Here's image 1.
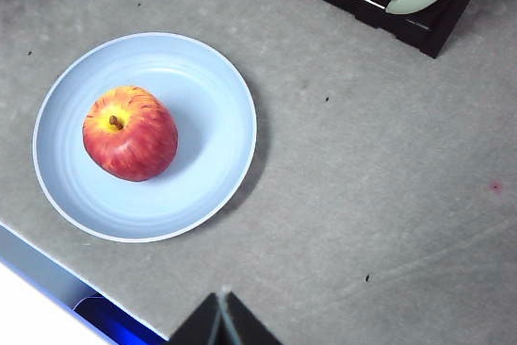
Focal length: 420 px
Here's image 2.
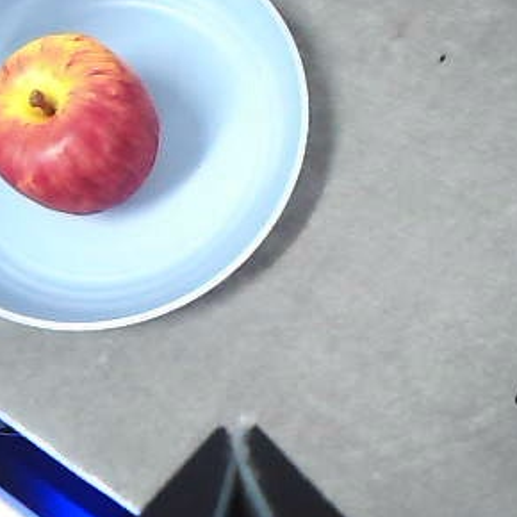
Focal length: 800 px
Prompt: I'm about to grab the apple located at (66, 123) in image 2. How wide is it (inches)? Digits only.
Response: 3.0

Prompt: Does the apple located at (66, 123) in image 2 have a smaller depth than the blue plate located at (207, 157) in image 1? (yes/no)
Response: Yes

